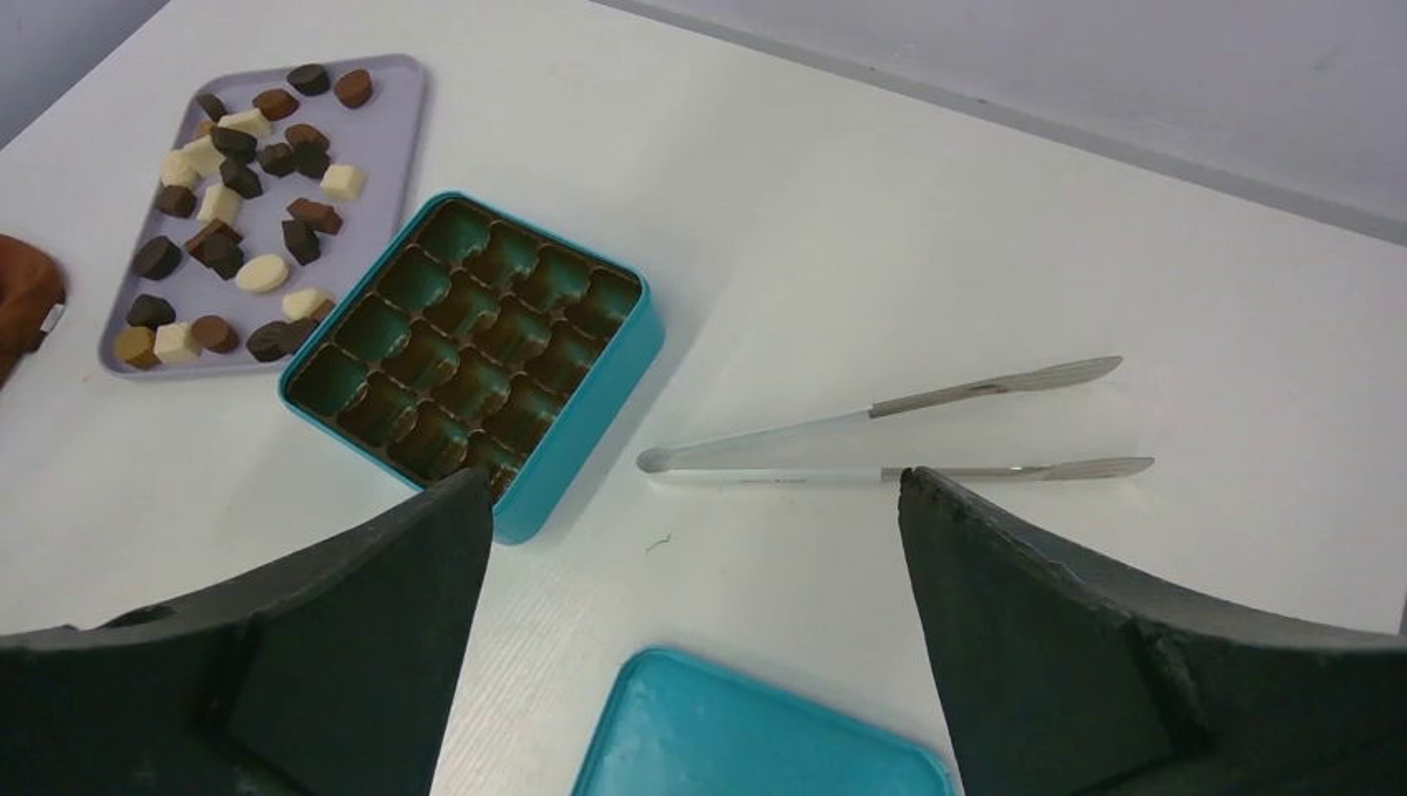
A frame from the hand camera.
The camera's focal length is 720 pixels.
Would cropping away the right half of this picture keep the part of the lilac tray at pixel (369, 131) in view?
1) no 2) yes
2)
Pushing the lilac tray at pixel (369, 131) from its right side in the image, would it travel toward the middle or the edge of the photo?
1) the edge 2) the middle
1)
